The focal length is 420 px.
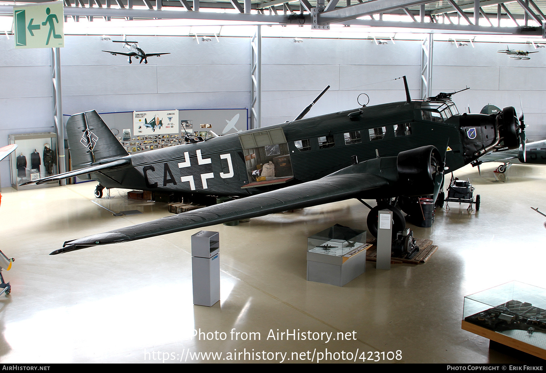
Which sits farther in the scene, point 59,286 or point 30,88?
point 30,88

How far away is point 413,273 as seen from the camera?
9141 millimetres

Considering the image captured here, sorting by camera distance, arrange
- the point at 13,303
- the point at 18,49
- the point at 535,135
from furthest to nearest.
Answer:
the point at 535,135 → the point at 18,49 → the point at 13,303

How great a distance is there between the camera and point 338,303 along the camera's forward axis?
7.74m

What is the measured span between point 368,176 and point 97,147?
9936 millimetres

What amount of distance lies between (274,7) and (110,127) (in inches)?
384

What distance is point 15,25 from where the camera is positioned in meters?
9.98

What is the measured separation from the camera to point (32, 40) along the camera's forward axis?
1004cm

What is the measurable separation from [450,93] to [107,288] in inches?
450

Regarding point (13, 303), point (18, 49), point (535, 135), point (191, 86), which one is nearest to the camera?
point (13, 303)

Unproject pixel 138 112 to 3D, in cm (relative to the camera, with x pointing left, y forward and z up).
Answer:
(658, 2067, 363)

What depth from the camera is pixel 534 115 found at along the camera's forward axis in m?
28.5

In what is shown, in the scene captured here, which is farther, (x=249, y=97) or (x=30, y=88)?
(x=249, y=97)

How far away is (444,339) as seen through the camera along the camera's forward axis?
21.2 ft

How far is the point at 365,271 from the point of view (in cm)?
931

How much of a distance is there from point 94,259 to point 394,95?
21238 millimetres

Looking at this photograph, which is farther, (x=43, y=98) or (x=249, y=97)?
(x=249, y=97)

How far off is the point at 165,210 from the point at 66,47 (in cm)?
1036

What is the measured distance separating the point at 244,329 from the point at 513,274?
6.00 metres

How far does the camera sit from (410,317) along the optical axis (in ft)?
23.5

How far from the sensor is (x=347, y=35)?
80.7 feet

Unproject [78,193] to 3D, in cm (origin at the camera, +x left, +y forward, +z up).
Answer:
(831, 1806, -29)

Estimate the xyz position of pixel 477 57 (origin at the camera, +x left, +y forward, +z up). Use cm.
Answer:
(-1322, 2745, 839)
